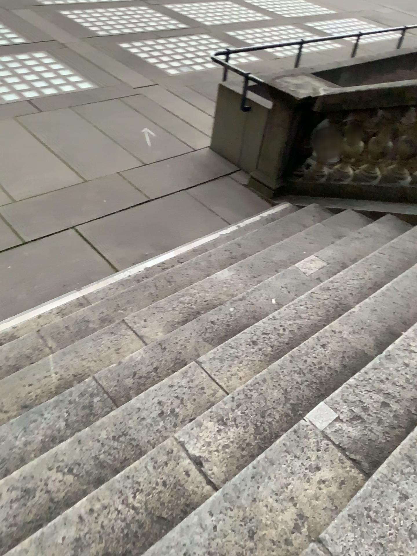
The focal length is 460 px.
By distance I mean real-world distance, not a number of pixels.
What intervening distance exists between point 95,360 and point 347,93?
3.16m

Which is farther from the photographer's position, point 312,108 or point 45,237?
point 312,108

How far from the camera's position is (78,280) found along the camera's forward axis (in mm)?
3645

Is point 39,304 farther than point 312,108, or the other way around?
point 312,108

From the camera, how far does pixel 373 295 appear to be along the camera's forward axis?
262 cm

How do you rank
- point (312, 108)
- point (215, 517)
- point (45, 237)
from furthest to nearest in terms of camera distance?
point (312, 108), point (45, 237), point (215, 517)

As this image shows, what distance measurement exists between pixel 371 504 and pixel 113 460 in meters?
0.99

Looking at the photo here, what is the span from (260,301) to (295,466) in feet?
4.65

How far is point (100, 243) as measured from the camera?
405 cm

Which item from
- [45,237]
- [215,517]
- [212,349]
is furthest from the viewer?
[45,237]

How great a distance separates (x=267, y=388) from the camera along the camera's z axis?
207cm

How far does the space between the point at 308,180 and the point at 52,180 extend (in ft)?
8.63

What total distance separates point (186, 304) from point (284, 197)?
2.26 m

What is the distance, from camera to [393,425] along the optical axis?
71.2 inches

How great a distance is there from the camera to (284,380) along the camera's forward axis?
2.12 meters

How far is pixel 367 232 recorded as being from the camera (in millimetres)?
3754

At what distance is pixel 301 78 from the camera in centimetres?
454

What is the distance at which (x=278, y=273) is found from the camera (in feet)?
10.9

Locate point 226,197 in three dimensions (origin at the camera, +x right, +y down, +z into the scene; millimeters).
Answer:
(194, -795, 4910)

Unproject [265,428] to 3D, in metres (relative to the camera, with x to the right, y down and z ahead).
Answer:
(0.24, 0.65, 1.91)

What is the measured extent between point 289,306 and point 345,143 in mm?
2288

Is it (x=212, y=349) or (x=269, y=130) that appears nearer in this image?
(x=212, y=349)

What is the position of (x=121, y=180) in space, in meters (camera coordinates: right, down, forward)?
(-0.91, -0.97, 4.86)
